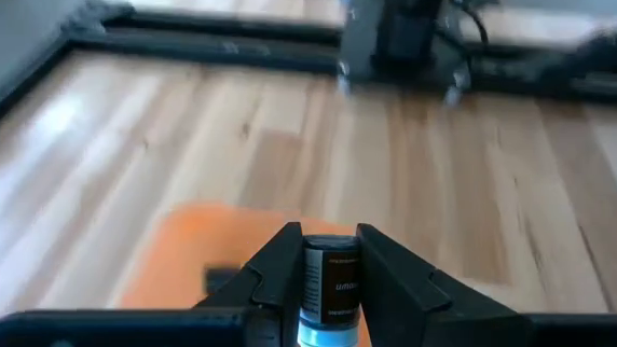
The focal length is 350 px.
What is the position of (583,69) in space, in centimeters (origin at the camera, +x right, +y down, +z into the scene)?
(26.0, -9.8, 33.4)

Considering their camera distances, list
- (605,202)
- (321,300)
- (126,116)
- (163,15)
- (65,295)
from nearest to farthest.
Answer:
(321,300) < (65,295) < (605,202) < (126,116) < (163,15)

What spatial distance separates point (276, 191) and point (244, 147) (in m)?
0.06

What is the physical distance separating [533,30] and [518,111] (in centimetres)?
16.0

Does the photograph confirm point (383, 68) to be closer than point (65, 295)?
No

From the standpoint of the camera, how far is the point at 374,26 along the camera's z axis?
0.38m

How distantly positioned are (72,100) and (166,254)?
0.21m

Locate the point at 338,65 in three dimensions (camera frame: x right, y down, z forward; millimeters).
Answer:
(30, -111, 363)

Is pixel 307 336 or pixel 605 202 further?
pixel 605 202

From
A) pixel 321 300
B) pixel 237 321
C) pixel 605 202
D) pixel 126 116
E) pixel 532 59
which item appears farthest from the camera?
pixel 532 59

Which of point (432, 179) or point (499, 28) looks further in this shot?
point (499, 28)

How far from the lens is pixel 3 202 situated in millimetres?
263

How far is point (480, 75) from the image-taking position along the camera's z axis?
13.75 inches

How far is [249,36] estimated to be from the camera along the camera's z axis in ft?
1.36

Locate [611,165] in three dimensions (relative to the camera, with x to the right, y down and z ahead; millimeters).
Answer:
(258, -7, 299)

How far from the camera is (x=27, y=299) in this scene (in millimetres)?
217

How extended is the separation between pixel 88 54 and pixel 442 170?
0.40 m

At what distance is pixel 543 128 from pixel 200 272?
32.4 cm

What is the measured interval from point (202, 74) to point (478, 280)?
1.048 feet

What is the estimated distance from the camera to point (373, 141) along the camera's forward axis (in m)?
0.31

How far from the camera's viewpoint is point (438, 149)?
1.009 feet

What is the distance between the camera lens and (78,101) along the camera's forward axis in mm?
341

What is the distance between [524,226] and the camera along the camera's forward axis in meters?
0.26
